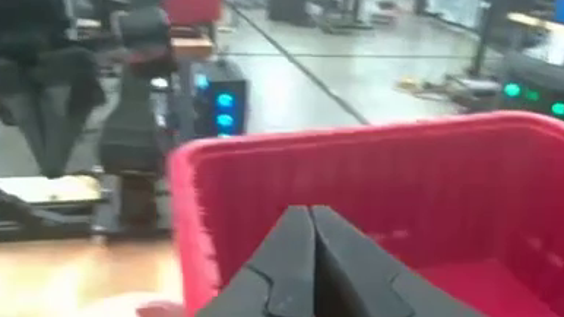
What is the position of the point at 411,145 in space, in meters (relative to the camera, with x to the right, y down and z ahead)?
(0.148, -0.015, 0.552)

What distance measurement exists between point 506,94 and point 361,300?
155.03 inches

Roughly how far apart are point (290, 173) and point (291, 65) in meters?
4.606

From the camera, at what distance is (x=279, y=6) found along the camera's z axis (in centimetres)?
582.4

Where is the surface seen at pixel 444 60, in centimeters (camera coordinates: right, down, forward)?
(174.6, -105.3, 516.4)

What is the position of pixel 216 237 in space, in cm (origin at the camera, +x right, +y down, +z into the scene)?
(-7.2, 8.7, 52.2)

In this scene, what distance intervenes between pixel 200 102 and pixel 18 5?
2703 mm

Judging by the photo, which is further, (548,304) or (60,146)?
(548,304)

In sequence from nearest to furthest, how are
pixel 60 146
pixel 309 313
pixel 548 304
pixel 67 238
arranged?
pixel 309 313 < pixel 60 146 < pixel 548 304 < pixel 67 238

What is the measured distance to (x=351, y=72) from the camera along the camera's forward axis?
495.2cm

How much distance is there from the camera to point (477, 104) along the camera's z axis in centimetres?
403.7

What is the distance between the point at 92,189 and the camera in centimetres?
79.4

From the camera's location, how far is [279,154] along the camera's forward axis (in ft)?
1.681

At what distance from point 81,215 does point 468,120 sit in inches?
21.30

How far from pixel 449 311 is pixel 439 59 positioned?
5537 mm

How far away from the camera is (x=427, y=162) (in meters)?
0.566

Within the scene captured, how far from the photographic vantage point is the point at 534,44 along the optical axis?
12.615 feet

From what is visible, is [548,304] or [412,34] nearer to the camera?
[548,304]

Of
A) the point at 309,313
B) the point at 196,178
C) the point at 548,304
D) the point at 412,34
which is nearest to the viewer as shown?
the point at 309,313

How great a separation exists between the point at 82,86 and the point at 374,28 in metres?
6.120

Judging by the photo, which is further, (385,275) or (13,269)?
(13,269)

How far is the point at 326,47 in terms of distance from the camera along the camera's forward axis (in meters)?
5.618

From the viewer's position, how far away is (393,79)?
4841 millimetres
